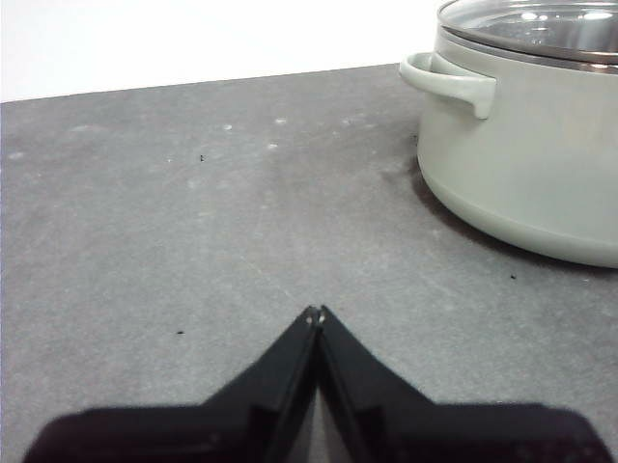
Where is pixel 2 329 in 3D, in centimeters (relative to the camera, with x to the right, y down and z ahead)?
(-20.1, 6.2, 28.2)

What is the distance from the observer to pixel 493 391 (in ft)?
0.759

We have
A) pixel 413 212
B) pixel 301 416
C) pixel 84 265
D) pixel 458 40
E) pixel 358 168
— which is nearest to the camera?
pixel 301 416

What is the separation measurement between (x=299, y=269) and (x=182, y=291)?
82 mm

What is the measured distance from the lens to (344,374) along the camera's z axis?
8.8cm

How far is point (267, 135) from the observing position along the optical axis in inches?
20.40

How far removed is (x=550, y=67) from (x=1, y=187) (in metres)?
0.488

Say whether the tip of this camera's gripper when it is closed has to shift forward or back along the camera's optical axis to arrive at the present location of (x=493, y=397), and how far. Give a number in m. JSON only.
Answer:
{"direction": "forward", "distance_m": 0.095}

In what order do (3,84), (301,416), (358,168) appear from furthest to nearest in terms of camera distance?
(3,84) > (358,168) > (301,416)

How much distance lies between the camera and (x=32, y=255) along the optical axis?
34.5 cm

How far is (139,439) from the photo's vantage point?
0.052 m

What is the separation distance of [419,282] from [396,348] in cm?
6.1

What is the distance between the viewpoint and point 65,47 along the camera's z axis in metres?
0.651

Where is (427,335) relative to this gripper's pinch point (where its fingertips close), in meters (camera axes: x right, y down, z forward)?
(0.066, 0.035, 0.131)

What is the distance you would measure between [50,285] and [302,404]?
287mm

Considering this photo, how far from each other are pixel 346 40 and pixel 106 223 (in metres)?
0.509

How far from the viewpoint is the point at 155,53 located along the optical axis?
67.7 cm

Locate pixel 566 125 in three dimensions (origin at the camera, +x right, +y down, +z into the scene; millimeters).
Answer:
(137, -58, 241)

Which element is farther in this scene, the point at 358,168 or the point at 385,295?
the point at 358,168

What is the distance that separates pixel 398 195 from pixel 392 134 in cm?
13.6

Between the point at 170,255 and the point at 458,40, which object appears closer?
the point at 458,40

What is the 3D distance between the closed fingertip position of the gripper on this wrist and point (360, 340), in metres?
0.138

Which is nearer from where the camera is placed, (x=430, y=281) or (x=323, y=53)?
(x=430, y=281)

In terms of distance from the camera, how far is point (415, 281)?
30.2 cm

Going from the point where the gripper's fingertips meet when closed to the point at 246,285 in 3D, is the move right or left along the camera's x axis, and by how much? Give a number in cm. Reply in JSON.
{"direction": "left", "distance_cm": 4.9}

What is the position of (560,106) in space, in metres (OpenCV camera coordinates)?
(0.132, -0.068, 0.239)

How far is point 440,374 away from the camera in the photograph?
0.241m
